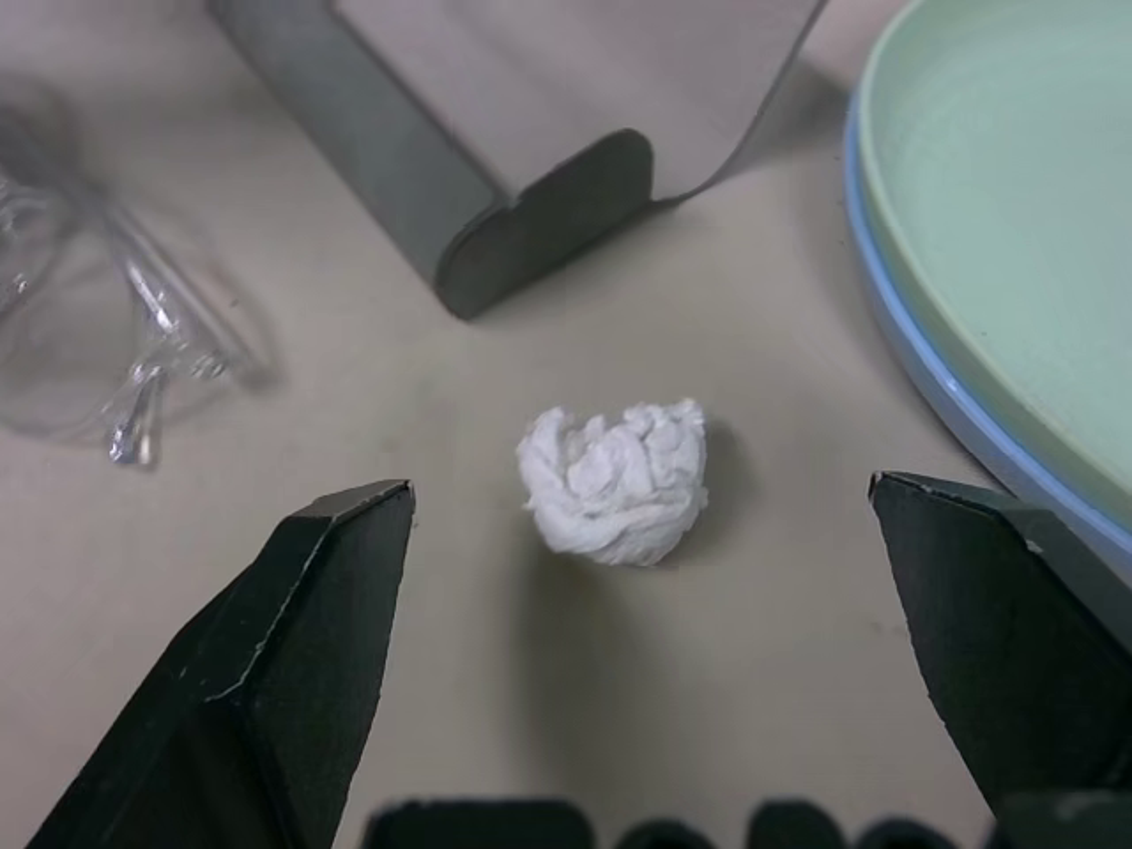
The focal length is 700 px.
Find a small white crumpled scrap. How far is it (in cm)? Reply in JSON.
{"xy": [616, 480], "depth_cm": 12.1}
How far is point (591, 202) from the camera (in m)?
0.151
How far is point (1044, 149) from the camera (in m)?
0.180
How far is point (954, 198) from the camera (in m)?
0.169
